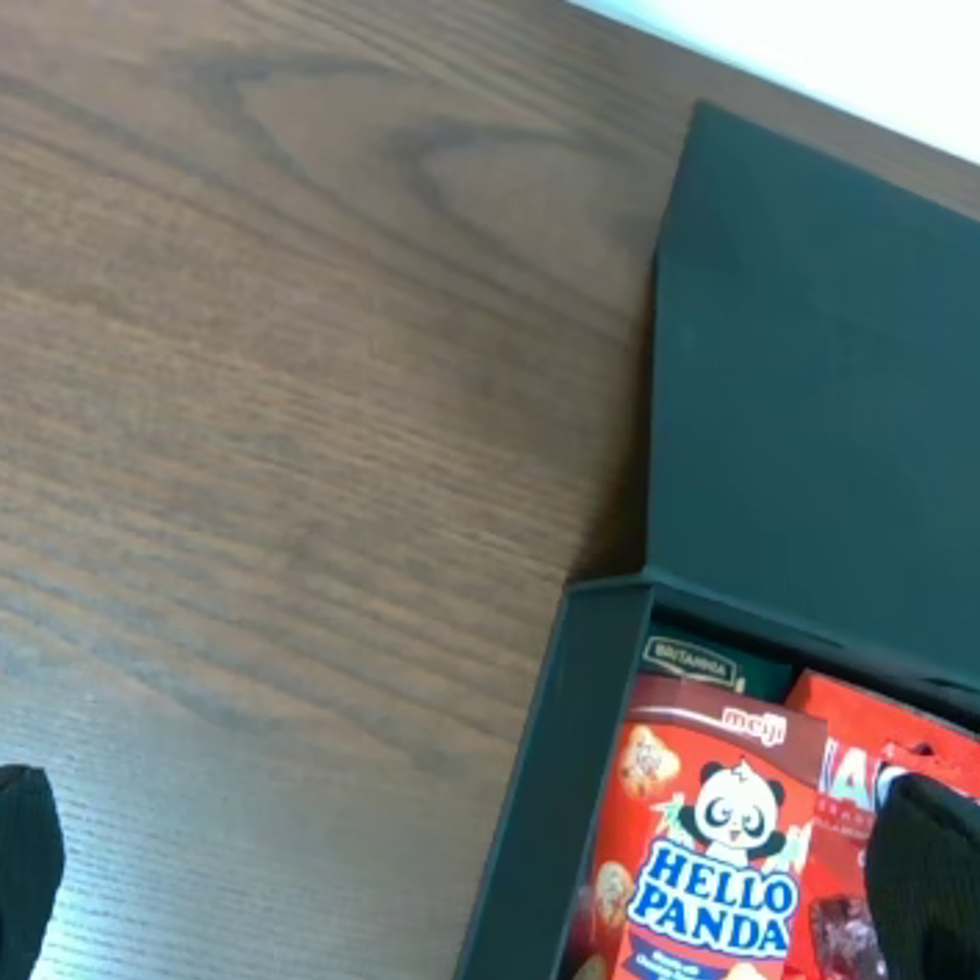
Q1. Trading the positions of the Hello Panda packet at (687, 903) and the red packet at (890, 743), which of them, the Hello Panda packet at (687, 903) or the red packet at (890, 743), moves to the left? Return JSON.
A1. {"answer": "the red packet"}

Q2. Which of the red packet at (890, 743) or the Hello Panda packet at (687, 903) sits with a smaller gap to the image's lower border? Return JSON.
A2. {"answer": "the Hello Panda packet"}

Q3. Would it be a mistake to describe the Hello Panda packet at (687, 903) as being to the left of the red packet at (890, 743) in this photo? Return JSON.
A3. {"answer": "no"}

